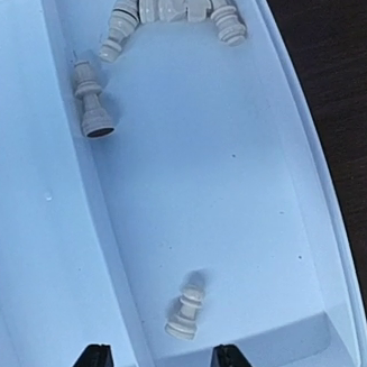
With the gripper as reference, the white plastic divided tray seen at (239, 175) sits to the right.
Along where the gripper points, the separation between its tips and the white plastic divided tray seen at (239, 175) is 11.2 centimetres.
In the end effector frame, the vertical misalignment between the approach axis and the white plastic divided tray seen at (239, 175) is 0.2 centimetres up.
